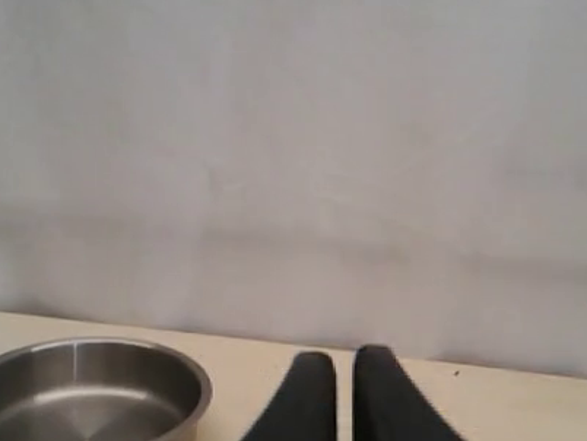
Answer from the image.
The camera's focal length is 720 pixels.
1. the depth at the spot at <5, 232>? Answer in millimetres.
About 738mm
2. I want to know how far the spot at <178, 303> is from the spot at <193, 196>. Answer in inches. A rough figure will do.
About 5in
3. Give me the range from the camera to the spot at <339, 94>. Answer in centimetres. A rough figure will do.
About 67cm
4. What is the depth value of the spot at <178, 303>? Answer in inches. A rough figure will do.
About 29in
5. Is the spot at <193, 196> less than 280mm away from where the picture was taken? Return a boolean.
False
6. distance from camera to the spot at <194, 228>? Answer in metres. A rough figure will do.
About 0.72m
